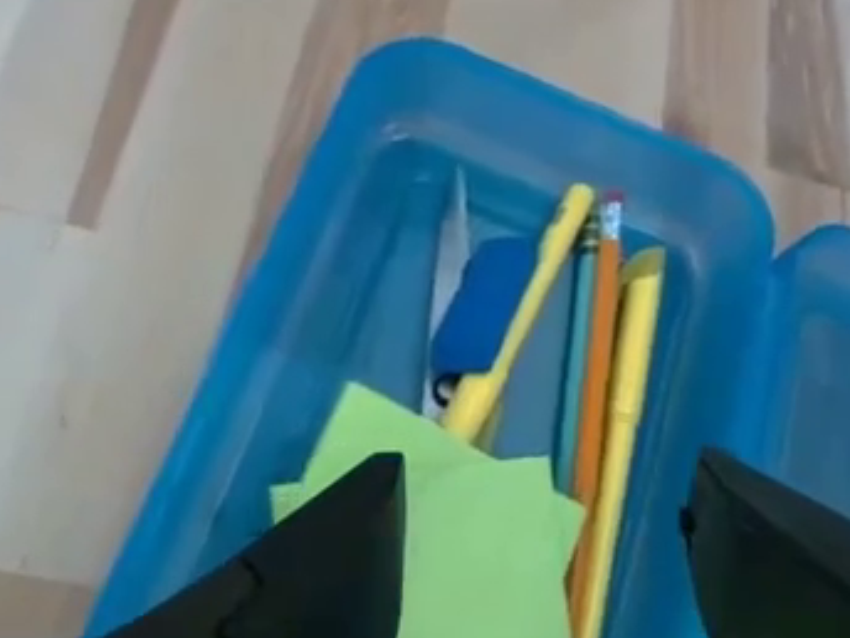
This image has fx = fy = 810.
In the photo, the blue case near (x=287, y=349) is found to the left of the gripper.
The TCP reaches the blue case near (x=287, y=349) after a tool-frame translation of 64 mm to the left, 28 mm down and 129 mm forward.
